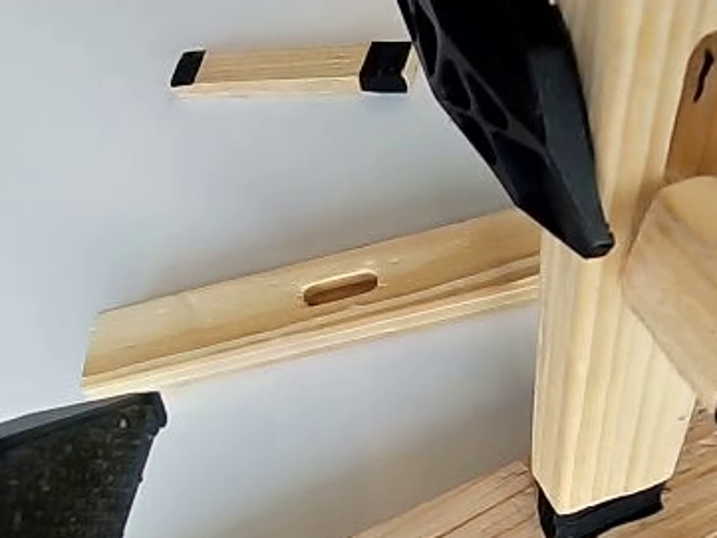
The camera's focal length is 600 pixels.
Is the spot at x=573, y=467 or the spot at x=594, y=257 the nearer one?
The spot at x=594, y=257
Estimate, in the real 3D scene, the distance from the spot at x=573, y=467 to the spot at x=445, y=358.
3.8 inches
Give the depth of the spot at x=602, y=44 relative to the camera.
3.4 inches
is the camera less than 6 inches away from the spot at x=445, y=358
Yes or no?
No
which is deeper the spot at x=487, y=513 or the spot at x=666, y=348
The spot at x=487, y=513
